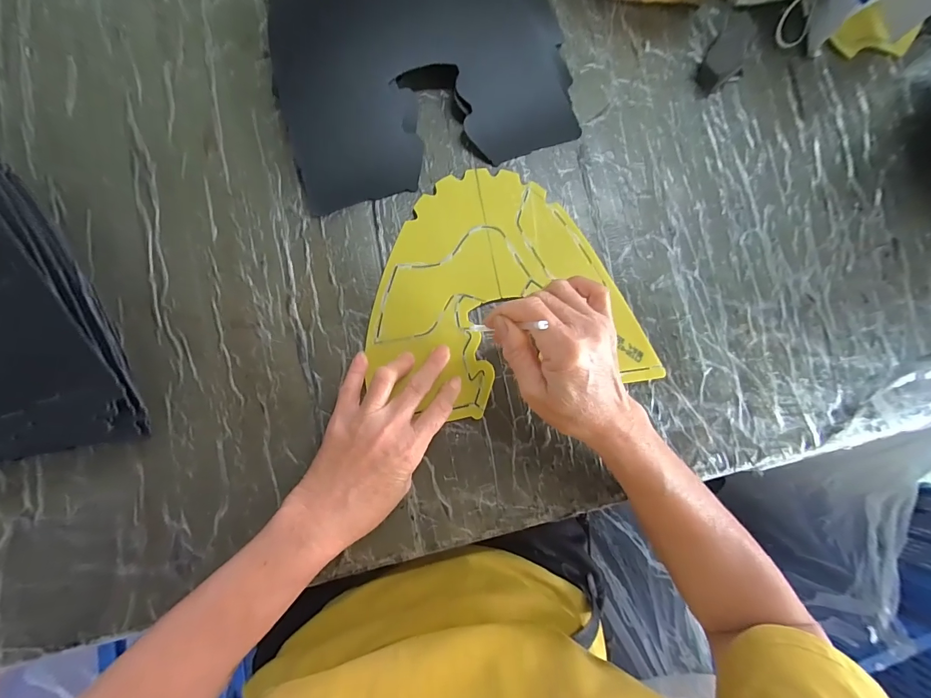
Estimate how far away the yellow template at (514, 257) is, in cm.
35.8
